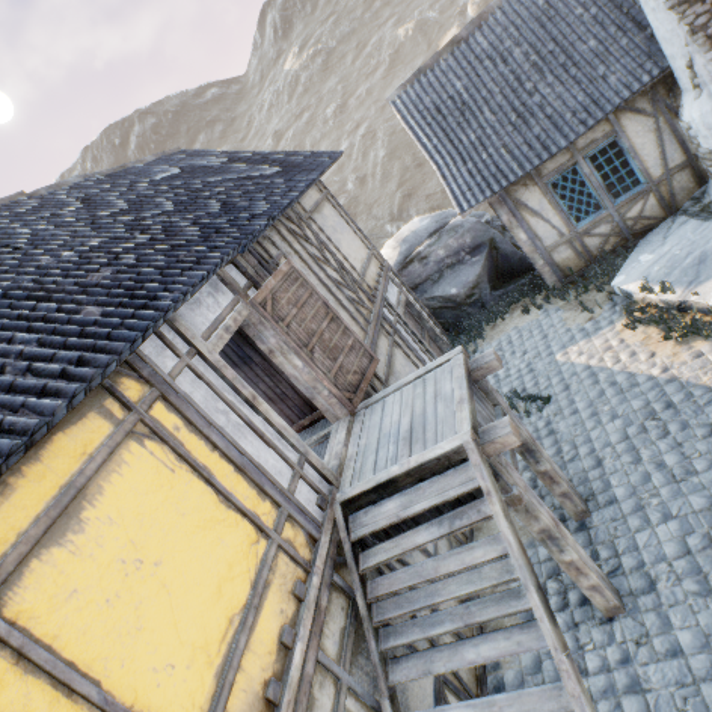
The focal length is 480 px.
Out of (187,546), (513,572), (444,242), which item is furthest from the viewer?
(444,242)

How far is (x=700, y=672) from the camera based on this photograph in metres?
5.09

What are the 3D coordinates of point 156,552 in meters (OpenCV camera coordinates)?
(-1.54, 1.49, 3.68)

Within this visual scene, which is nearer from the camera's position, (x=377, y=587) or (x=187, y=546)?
(x=187, y=546)

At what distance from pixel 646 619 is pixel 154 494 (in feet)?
17.9

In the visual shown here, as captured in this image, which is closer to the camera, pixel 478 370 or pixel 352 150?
pixel 478 370

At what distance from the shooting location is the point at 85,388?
10.4ft

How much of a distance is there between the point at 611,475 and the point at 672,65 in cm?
747

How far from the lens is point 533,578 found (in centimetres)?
424

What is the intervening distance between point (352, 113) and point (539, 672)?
6367 centimetres

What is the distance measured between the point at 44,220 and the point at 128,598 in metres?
5.62

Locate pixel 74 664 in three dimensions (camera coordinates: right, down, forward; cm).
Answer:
(-171, 186, 292)

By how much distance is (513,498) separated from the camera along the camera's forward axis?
512 centimetres

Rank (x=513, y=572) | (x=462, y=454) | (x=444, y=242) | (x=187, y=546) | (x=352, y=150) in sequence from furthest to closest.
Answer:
(x=352, y=150)
(x=444, y=242)
(x=462, y=454)
(x=513, y=572)
(x=187, y=546)

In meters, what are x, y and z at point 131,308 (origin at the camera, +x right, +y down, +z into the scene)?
(-2.01, -0.43, 4.18)

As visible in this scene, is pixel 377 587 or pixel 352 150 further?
pixel 352 150

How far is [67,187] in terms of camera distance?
28.0 ft

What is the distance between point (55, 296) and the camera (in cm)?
428

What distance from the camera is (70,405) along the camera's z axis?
9.98 ft

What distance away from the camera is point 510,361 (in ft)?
36.7

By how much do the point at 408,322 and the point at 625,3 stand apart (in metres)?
7.60

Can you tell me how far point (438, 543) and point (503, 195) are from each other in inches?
305

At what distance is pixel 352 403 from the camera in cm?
700
